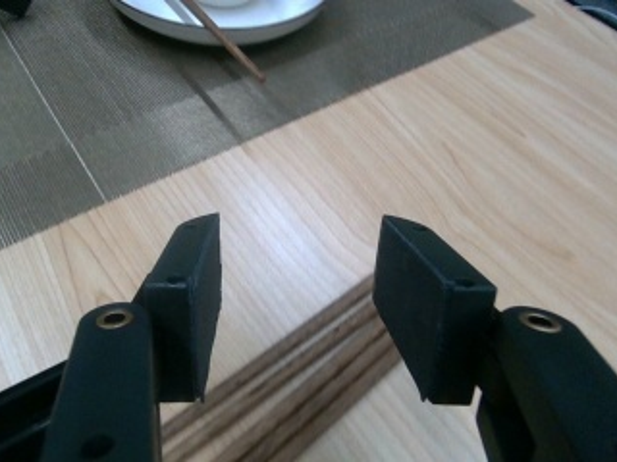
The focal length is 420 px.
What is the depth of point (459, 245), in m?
0.230
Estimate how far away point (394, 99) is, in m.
0.290
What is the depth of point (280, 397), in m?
0.177
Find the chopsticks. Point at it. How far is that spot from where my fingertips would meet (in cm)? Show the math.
Where the fingertips would meet: pixel (290, 254), depth ≈ 11.2 cm
Chopsticks: pixel (303, 376), depth ≈ 18.2 cm
Forward = object depth − fingertip depth = 18.2 − 11.2 = 7.0 cm
Right of the fingertips ≈ 1.1 cm
Down from the fingertips ≈ 5.7 cm
Total distance = √(forward² + right² + down²) = √(7.0² + 1.1² + 5.7²) = 9.1 cm
